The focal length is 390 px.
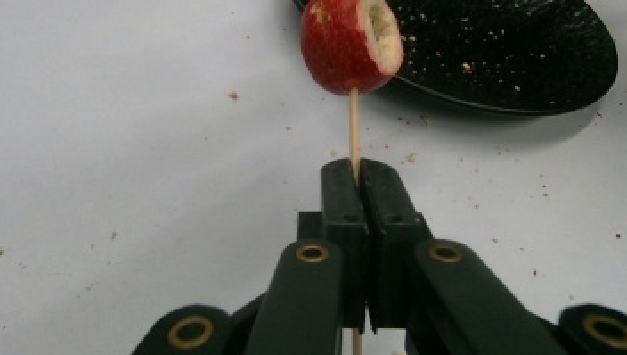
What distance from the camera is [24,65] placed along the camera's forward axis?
0.575 feet

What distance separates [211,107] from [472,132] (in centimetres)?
13.1

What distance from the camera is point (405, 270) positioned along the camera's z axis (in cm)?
7.3

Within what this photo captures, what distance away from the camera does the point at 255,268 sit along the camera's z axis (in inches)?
5.45

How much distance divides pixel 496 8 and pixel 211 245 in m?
0.25

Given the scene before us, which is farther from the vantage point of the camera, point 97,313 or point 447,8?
point 447,8

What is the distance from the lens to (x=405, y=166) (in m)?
0.18

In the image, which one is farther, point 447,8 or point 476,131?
point 447,8

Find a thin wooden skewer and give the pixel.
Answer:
(351, 129)

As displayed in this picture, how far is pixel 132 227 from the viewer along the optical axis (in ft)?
0.46

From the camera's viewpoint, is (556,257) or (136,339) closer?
(136,339)

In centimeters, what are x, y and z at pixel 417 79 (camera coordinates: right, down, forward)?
(5.0, -4.7, 18.4)

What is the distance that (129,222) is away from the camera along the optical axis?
141 millimetres

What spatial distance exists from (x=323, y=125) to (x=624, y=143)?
172mm

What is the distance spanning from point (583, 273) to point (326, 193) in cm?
13.4

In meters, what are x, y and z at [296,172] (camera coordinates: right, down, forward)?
(-0.007, -0.002, 0.166)

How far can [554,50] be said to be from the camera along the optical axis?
236mm

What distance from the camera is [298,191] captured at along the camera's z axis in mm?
160
